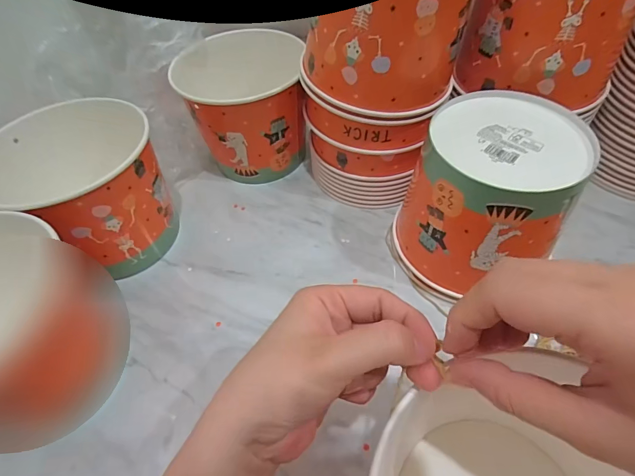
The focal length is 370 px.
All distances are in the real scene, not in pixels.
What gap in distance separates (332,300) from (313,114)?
257 millimetres

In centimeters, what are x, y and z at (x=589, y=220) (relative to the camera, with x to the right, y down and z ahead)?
(31.3, -2.0, 42.6)

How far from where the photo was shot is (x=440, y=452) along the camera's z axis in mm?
287

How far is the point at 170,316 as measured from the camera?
1.281ft

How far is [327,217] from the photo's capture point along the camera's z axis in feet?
1.501

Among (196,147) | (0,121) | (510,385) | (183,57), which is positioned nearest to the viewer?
(510,385)

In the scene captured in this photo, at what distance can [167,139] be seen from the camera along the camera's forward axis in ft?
1.566

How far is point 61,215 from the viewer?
1.073ft

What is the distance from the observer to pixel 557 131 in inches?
12.42

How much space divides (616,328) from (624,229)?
37.6cm

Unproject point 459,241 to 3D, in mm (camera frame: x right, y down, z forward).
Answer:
(123, 3, 322)

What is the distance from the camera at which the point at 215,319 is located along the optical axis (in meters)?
0.383

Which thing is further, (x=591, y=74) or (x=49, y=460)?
(x=591, y=74)

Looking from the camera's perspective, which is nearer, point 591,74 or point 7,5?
point 591,74

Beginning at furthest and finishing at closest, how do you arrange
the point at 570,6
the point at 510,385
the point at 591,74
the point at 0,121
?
the point at 0,121 → the point at 591,74 → the point at 570,6 → the point at 510,385

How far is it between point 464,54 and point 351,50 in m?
0.150

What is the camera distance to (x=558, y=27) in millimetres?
319

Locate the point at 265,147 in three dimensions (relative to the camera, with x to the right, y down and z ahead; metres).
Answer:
(-0.063, -0.109, 0.450)

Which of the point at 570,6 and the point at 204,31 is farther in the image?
the point at 204,31

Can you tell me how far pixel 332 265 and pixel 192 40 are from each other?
322mm

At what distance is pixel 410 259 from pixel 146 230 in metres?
0.279

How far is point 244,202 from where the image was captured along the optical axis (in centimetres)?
48.3
